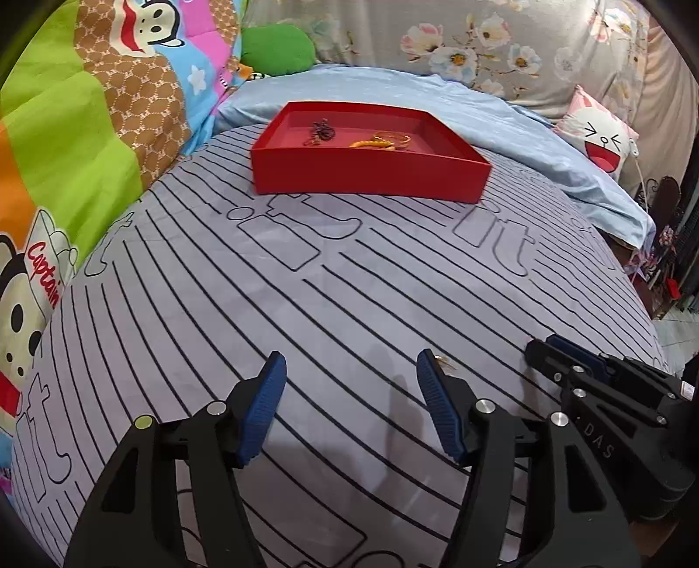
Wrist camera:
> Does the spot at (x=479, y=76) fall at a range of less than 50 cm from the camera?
No
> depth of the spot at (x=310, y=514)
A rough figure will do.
It's 9 cm away.
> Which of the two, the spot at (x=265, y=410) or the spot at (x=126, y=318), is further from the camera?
The spot at (x=126, y=318) lies farther out.
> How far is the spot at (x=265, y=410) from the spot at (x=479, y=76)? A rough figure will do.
Roughly 139 cm in a straight line.
